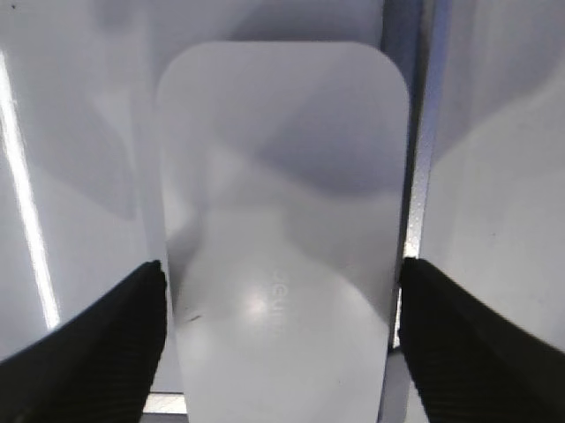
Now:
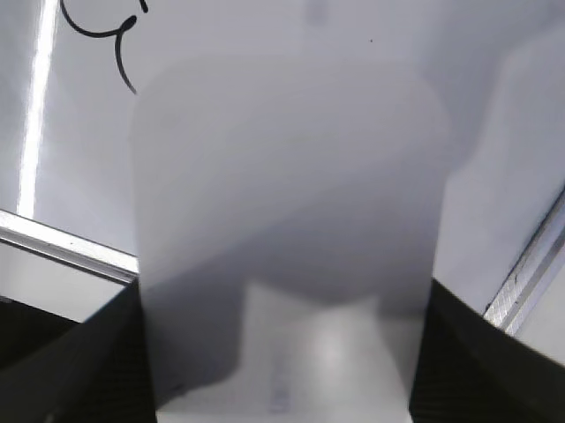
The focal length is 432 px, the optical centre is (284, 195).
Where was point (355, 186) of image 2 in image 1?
out of view
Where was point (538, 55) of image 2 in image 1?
out of view
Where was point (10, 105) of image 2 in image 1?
out of view
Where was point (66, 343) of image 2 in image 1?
on the gripper
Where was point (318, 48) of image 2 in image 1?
out of view
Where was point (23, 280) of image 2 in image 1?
out of view
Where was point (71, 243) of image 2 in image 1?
out of view
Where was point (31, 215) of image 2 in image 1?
out of view
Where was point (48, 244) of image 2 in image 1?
out of view
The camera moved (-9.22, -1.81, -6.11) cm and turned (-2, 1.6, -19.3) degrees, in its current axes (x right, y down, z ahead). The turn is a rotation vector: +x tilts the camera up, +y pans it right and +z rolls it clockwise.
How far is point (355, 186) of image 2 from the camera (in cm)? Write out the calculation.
Same point in image 1: out of view, so can't triangulate
Depth ≈ 8.8 cm
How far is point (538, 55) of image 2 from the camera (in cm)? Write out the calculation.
Same point in image 1: out of view, so can't triangulate
Depth ≈ 17.9 cm
